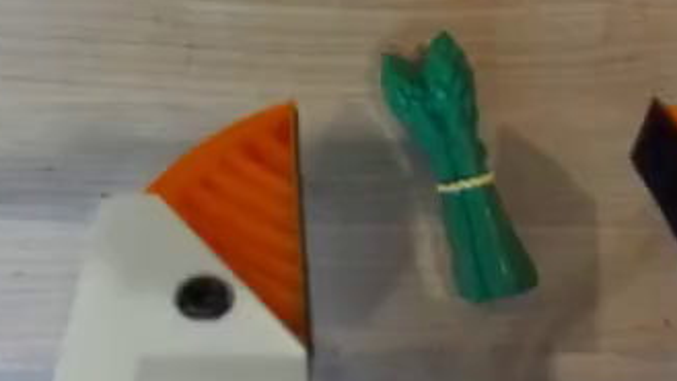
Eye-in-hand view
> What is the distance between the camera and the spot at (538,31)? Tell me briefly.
From the lens, the spot at (538,31) is about 23.8 cm away.
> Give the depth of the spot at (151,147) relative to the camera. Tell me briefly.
The spot at (151,147) has a depth from the camera of 22.1 cm.
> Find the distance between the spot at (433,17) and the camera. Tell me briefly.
In camera coordinates, the spot at (433,17) has a depth of 23.2 cm.
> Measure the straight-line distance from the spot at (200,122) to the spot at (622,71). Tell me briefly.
The estimated distance from the spot at (622,71) to the spot at (200,122) is 13.5 cm.
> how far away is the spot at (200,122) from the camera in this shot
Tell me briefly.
The spot at (200,122) lies at roughly 22.3 cm from the camera.
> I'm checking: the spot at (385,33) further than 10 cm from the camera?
yes
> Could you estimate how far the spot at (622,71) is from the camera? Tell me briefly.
The spot at (622,71) appears at a camera distance of 24.4 cm.
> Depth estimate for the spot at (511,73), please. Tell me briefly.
In camera coordinates, the spot at (511,73) has a depth of 23.8 cm.
